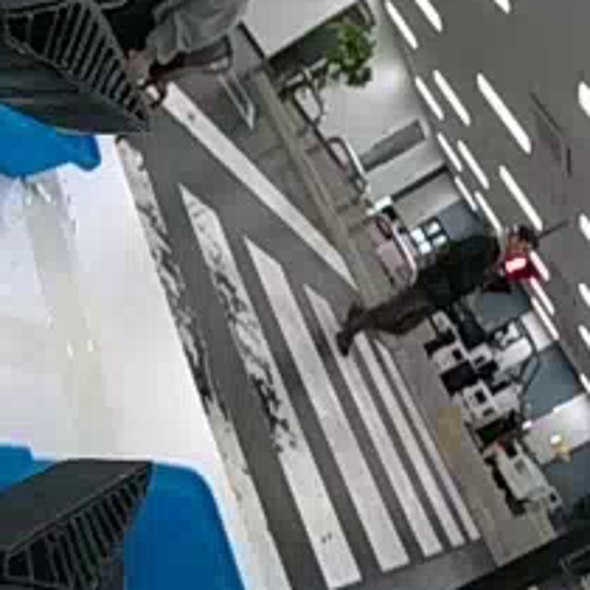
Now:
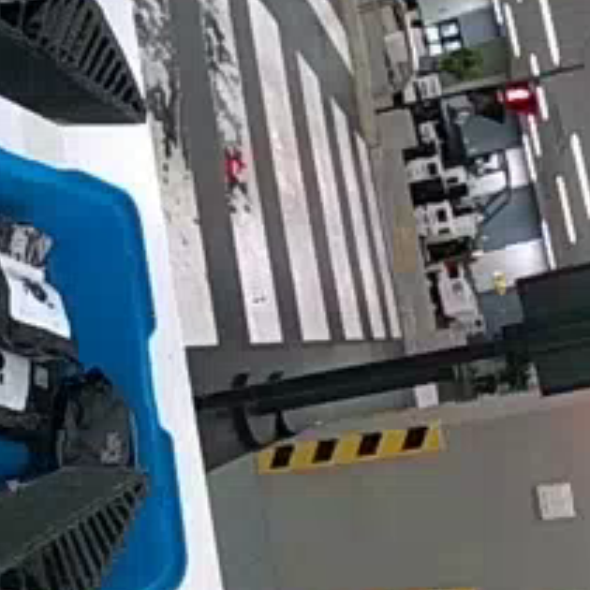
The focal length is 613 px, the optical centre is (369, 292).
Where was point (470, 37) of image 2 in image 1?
[453, 229]
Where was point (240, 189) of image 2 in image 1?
[281, 427]
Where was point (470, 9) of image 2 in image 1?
[445, 206]
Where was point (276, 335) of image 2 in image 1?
[354, 573]
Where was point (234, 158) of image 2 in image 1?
[269, 398]
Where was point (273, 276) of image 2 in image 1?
[335, 508]
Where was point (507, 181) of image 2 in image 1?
[531, 345]
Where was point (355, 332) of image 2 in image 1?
[433, 546]
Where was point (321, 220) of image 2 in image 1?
[367, 435]
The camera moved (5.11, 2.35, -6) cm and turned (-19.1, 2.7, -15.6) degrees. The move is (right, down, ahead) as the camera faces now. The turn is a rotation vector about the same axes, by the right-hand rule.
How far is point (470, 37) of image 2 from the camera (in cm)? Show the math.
Match in image 1: (453, 229)
Lens distortion: small
Corrected for the turn = (453, 229) rotated by (19.1, -2.7, 15.6) degrees = (474, 35)
Shift in x = 474 - 470 = 4 px, too small to triangulate
Depth by eye ≈ 730.9 cm
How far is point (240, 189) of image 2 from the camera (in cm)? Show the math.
Match in image 1: (281, 427)
Lens distortion: small
Corrected for the turn = (281, 427) rotated by (19.1, -2.7, 15.6) degrees = (247, 190)
Shift in x = 247 - 240 = 7 px, too small to triangulate
Depth by eye ≈ 298.5 cm
